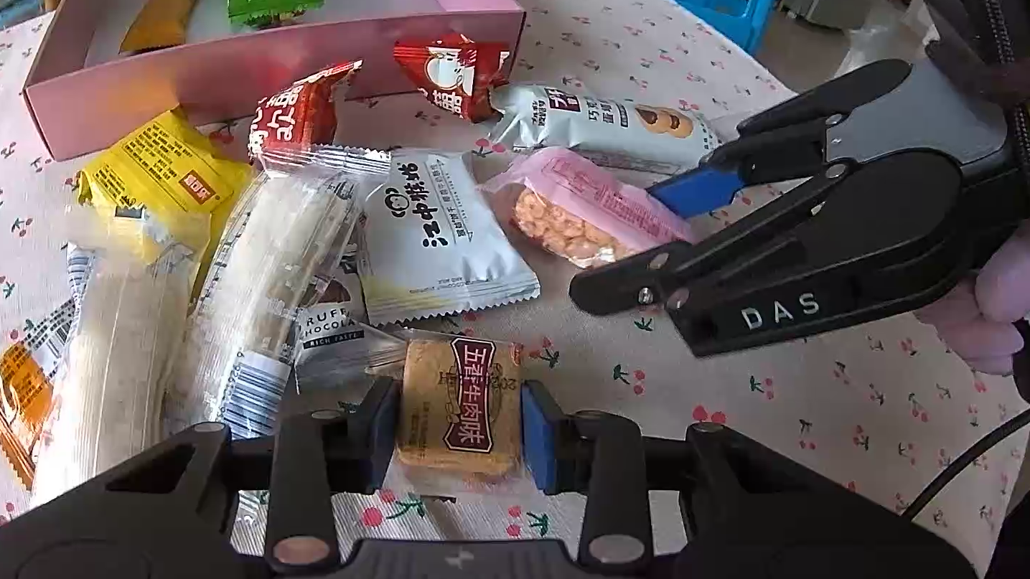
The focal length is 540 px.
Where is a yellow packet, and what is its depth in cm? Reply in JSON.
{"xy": [169, 184], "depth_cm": 17.5}
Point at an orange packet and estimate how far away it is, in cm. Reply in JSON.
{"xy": [165, 16], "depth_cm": 26.8}
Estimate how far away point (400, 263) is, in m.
0.183
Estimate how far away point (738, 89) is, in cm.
33.5
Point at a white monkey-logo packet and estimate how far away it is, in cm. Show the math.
Pixel: (441, 242)
Edge pixels: (357, 244), (497, 219)
Span in pixels = sqrt((497 - 357)**2 + (244 - 219)**2) = 142 px
Physical span ~ 5.2 cm
Depth = focal length * physical span / span in pixels = 540 * 5.2 / 142 = 19.8 cm
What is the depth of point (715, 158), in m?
0.189
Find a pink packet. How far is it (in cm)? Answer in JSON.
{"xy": [570, 213], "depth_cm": 19.3}
